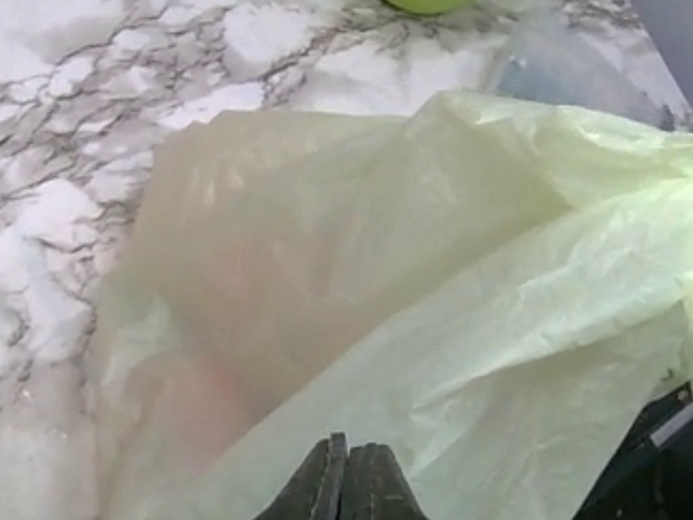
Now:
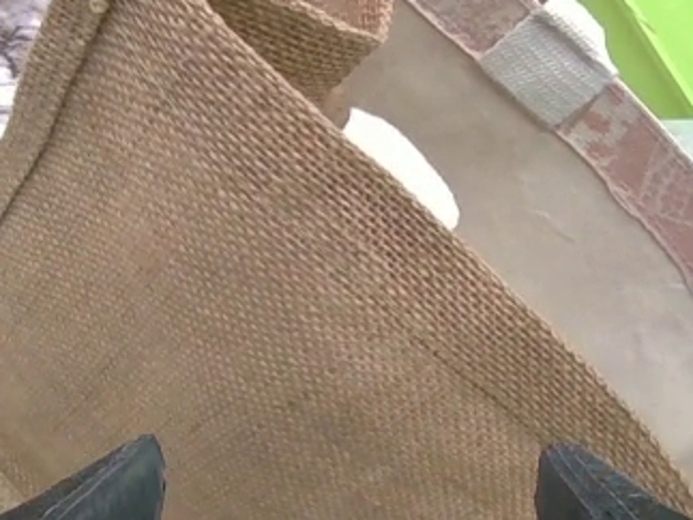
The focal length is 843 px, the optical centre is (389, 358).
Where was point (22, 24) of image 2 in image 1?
out of view
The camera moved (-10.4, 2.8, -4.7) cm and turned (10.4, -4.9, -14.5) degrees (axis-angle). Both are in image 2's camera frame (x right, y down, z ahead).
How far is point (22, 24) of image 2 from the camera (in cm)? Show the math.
Match in image 1: out of view, so can't triangulate
Estimated depth ≈ 44.3 cm
